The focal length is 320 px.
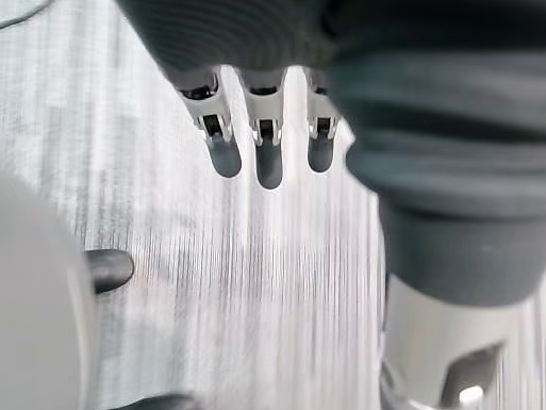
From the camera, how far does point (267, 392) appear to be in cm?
56.6

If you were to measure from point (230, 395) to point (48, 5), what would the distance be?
67.8 cm

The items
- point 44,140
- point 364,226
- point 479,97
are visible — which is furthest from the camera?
point 364,226

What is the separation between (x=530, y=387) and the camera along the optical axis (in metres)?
0.906

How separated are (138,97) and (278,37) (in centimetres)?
55.4

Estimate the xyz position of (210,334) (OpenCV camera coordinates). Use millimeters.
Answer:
(-109, 225, 542)

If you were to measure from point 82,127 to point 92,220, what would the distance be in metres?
0.143

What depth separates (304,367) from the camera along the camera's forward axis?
0.600 metres

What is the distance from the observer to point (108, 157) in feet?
1.692

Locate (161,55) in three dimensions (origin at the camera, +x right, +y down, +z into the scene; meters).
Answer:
(-0.023, -0.030, 0.068)

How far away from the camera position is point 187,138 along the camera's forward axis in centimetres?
56.8

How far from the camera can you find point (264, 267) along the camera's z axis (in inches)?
23.44

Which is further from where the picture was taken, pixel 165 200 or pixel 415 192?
pixel 165 200

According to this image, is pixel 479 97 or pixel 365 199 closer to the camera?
pixel 479 97

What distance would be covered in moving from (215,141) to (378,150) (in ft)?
0.420

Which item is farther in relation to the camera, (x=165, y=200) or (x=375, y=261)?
(x=375, y=261)

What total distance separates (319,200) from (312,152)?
0.523 metres

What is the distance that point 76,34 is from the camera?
0.516m

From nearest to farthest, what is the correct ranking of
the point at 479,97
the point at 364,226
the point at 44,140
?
the point at 479,97 < the point at 44,140 < the point at 364,226

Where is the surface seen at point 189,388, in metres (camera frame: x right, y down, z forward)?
(-0.138, 0.305, 0.517)

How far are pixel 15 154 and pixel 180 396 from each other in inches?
17.27

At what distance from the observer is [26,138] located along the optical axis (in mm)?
473

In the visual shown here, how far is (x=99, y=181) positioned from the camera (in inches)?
19.93
